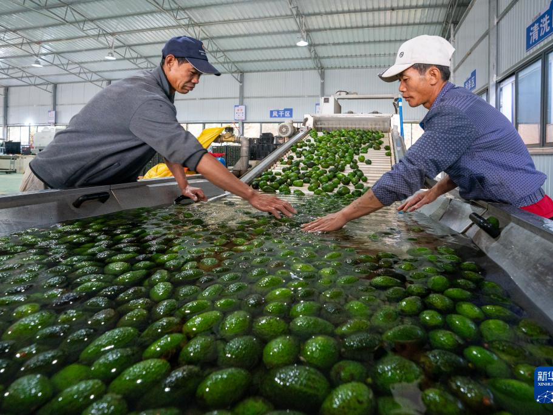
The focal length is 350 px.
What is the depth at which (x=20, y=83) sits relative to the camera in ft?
99.9

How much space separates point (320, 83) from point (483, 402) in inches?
969

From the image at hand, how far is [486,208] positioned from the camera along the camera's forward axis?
233cm

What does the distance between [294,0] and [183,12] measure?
5548mm

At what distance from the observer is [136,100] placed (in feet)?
8.74

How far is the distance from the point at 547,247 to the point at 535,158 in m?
7.39

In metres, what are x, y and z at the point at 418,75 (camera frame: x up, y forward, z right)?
(0.86, 2.27, 0.92)

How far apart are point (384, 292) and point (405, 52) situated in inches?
63.2

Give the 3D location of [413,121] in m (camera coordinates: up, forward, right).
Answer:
(5.42, 22.13, 8.64)

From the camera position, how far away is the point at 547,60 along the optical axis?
269 inches

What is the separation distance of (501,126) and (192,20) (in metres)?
18.5

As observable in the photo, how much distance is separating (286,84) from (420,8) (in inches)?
412

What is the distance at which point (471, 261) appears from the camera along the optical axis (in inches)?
77.0

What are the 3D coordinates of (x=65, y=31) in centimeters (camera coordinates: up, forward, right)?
(987, 1934, -1182)

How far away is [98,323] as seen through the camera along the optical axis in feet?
3.88

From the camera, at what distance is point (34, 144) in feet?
58.7

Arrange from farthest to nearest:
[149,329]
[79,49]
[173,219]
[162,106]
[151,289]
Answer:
[79,49]
[173,219]
[162,106]
[151,289]
[149,329]

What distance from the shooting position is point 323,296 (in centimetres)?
144

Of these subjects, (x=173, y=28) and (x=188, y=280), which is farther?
(x=173, y=28)

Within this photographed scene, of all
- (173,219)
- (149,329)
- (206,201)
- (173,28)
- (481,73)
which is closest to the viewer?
(149,329)

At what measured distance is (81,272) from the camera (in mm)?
1646

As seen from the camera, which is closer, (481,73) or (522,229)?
(522,229)

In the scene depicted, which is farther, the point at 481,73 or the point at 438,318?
the point at 481,73
